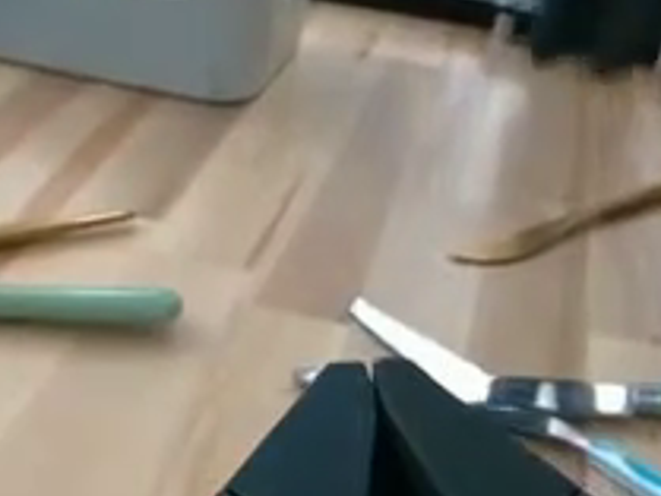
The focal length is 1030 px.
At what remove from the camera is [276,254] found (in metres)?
0.43

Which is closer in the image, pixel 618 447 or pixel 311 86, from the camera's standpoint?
pixel 618 447

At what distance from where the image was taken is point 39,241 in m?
0.41

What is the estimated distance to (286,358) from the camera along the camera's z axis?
1.203 feet

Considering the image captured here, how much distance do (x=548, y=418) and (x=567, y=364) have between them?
0.121 ft

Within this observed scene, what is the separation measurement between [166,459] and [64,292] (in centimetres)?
8.4

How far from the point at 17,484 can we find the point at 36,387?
0.149 feet

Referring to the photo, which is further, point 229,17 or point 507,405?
point 229,17

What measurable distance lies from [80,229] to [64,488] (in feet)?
0.49

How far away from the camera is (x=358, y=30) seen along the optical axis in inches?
26.62

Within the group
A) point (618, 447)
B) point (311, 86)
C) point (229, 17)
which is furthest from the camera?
point (311, 86)

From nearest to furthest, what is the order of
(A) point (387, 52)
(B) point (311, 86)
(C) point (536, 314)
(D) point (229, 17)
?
(C) point (536, 314) → (D) point (229, 17) → (B) point (311, 86) → (A) point (387, 52)

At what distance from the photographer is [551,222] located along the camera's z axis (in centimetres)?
47.7

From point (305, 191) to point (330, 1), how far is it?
0.942 ft

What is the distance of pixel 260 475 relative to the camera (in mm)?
77

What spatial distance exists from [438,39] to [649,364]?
34.1cm

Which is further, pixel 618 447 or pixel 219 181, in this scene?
pixel 219 181

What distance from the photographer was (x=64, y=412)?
32.8 cm

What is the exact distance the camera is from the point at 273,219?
17.68 inches

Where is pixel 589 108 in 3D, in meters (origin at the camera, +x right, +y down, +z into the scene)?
(0.150, -0.081, 0.601)

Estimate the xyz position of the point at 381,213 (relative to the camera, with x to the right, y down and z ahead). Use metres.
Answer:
(0.022, -0.016, 0.466)

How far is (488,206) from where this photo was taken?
48.3cm

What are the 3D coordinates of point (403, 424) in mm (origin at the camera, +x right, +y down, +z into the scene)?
(6, 15, 88)
